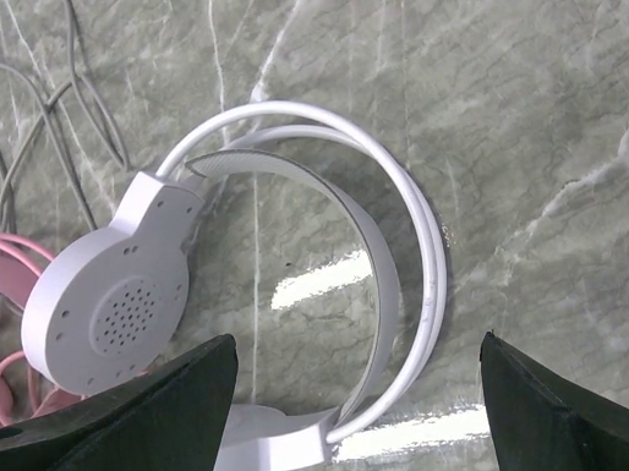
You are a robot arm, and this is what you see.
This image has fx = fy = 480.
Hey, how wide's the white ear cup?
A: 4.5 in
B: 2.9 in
A: 4.5 in
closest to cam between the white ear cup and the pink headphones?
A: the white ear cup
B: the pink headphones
A: the white ear cup
